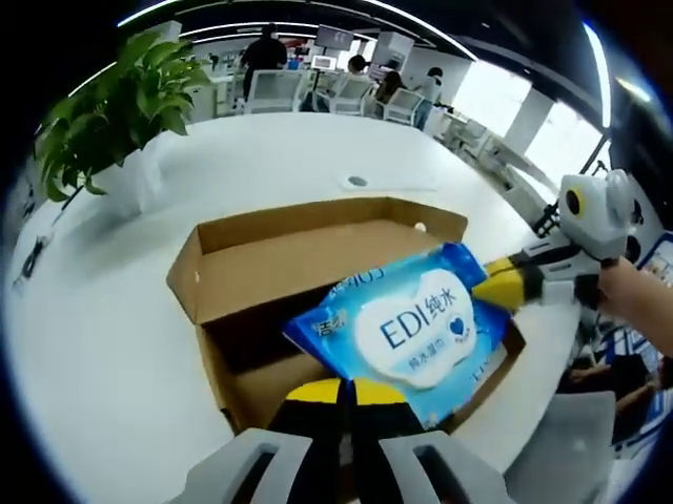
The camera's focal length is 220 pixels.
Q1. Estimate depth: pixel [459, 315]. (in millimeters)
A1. approximately 160 millimetres

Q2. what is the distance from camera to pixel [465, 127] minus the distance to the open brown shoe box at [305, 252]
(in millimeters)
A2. approximately 2987 millimetres

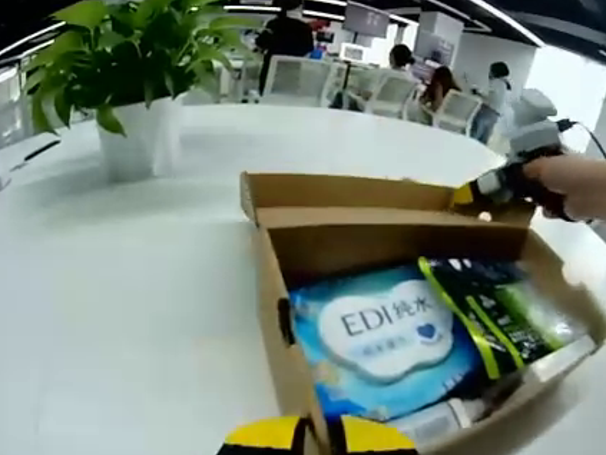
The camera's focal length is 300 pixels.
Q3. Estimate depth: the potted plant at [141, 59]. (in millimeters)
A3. approximately 324 millimetres

